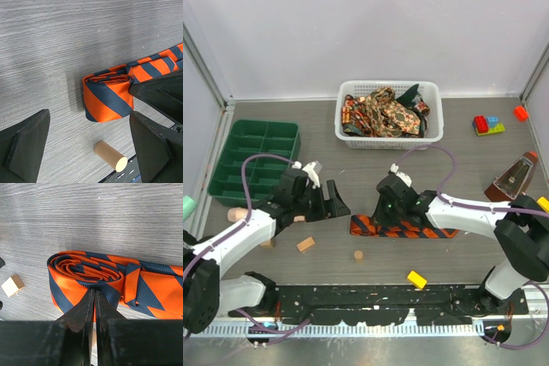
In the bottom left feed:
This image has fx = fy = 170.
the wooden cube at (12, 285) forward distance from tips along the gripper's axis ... 8.0 centimetres
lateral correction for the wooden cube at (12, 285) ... left
